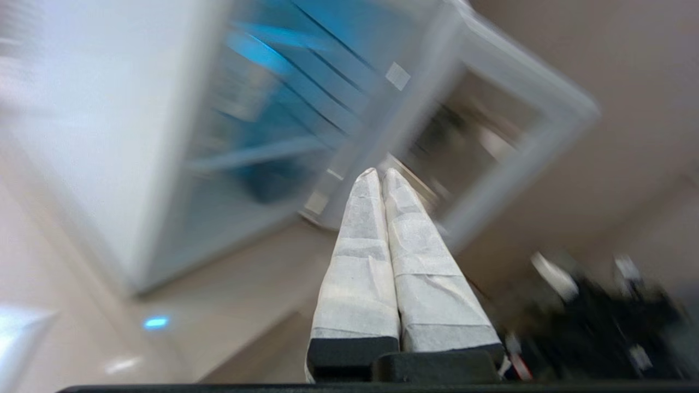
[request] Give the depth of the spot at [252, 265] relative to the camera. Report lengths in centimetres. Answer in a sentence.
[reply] The spot at [252, 265] appears at a camera distance of 60.0 centimetres.
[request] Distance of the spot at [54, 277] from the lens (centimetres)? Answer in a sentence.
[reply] The depth of the spot at [54, 277] is 43.2 centimetres.
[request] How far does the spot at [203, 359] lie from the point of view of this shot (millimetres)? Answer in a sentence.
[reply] Along the camera's viewing axis, the spot at [203, 359] is 462 millimetres out.
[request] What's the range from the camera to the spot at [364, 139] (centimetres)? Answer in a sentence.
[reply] Relative to the camera, the spot at [364, 139] sits at a depth of 60.2 centimetres.
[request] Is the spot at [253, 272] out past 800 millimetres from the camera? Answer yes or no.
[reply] no
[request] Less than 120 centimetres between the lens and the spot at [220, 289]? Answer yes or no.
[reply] yes
